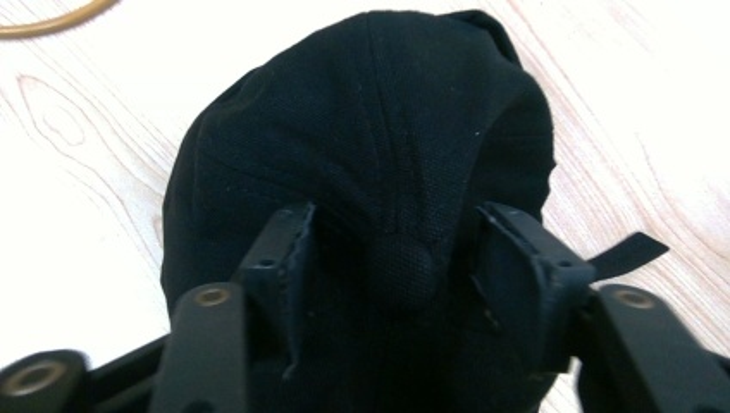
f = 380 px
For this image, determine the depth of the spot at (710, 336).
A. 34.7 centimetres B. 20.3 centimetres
B.
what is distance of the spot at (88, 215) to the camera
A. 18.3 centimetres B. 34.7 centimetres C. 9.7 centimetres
A.
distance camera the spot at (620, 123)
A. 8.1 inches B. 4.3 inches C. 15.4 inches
A.
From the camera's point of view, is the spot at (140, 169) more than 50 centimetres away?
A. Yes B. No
B.
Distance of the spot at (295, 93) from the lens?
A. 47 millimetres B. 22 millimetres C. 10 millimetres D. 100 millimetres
D.
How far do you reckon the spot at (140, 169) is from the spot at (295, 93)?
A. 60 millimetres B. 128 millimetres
B.
